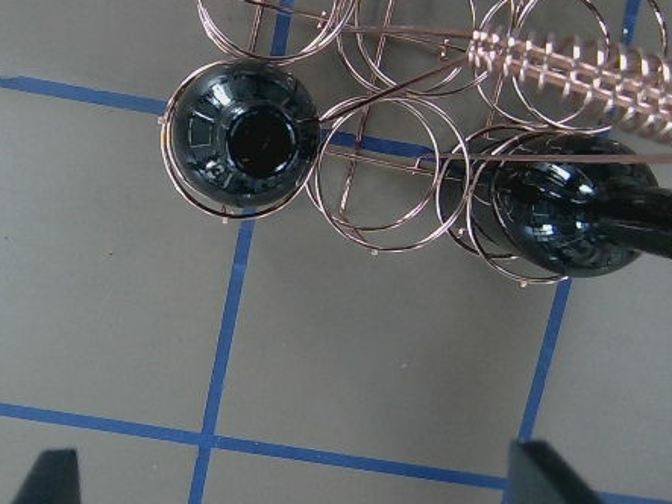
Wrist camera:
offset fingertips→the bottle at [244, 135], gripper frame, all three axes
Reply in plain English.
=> 0.010 meters left, 0.073 meters up and 0.086 meters forward to reach the bottle at [244, 135].
